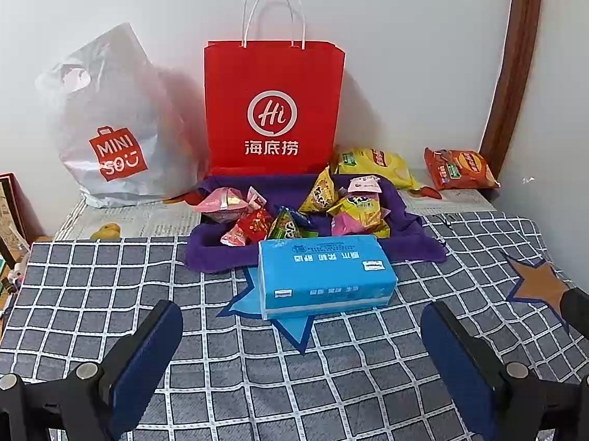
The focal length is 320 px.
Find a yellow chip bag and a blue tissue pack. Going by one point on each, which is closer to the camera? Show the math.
Yellow chip bag: pixel (377, 166), depth ≈ 64.6 cm
Blue tissue pack: pixel (326, 274), depth ≈ 35.4 cm
Depths: 35.4 < 64.6
Closer to the camera: blue tissue pack
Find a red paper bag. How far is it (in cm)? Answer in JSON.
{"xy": [274, 111], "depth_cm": 52.5}
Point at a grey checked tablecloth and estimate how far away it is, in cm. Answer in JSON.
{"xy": [256, 400], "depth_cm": 26.9}
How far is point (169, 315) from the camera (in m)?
0.10
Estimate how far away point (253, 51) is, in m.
0.45
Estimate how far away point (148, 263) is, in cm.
41.3
